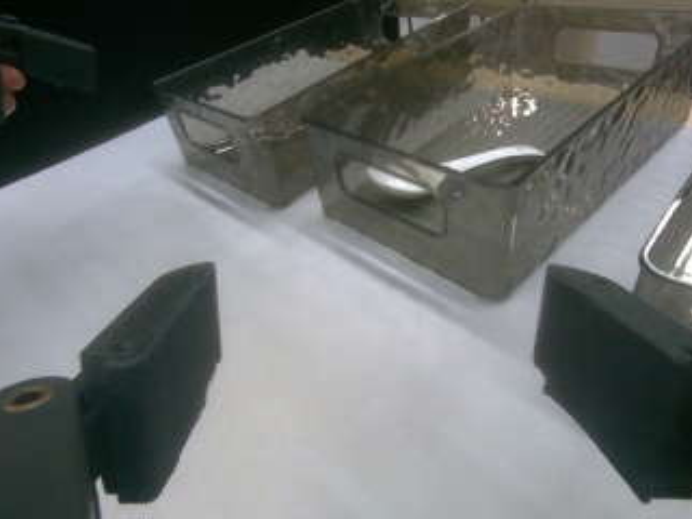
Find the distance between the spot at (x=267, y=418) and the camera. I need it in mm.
Approximately 225 mm.
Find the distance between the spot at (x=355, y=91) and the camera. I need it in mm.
Approximately 322 mm.
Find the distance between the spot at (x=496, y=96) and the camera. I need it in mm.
Approximately 440 mm.
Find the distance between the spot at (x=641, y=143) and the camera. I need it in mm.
Approximately 309 mm.
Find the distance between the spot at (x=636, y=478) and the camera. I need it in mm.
Approximately 72 mm.
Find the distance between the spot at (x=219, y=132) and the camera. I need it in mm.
Approximately 351 mm.
